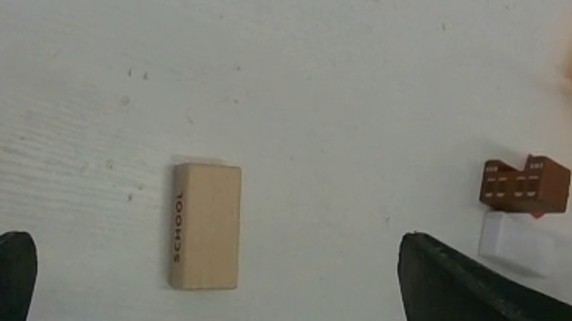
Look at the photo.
Along the image's vertical axis, the white block at pixel (515, 243) is displaced from the brown block at pixel (524, 184) in this direction: down.
To reach the brown block at pixel (524, 184), the tan block at pixel (206, 226) would have to move horizontally in the image, toward the right.
Left/right direction to push the tan block at pixel (206, 226) to the white block at pixel (515, 243): right.
